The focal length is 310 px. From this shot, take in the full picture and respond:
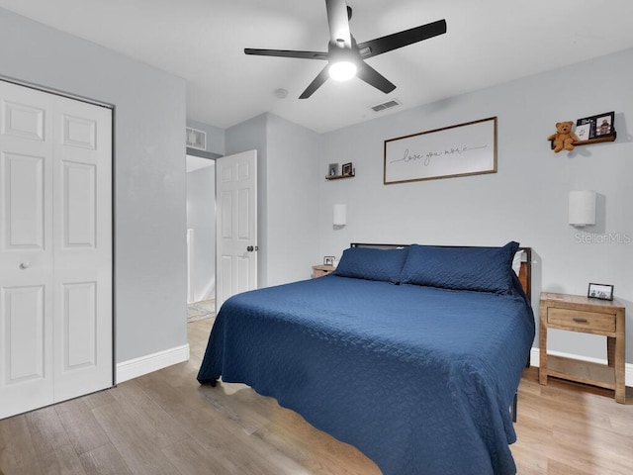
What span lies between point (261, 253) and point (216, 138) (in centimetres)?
169

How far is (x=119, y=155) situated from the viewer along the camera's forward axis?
7.90ft

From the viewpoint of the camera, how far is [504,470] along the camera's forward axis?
3.64 ft

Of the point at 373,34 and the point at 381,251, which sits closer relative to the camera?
the point at 373,34

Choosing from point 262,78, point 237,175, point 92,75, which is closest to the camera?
point 92,75

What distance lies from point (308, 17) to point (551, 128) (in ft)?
7.37

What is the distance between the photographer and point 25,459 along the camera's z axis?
5.19 feet

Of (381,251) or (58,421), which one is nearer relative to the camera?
(58,421)

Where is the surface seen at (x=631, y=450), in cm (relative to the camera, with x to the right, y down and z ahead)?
(165, 111, 164)

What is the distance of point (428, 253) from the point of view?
2766mm

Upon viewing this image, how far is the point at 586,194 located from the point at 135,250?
3.53 m

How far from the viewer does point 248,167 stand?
3.70m

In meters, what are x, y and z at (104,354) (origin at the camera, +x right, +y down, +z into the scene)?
(-1.58, 0.87, 2.34)

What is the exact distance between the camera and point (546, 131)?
274cm

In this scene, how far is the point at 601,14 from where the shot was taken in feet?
6.61

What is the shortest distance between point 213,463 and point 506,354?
1507 millimetres

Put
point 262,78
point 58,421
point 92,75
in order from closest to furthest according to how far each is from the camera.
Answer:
point 58,421 → point 92,75 → point 262,78

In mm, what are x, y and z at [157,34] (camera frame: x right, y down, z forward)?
(-1117, -1430, 2209)

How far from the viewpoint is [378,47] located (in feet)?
6.13

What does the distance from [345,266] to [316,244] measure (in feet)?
3.98

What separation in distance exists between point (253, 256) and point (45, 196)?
6.46ft

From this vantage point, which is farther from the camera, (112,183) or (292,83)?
(292,83)

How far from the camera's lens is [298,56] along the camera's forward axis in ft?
6.38
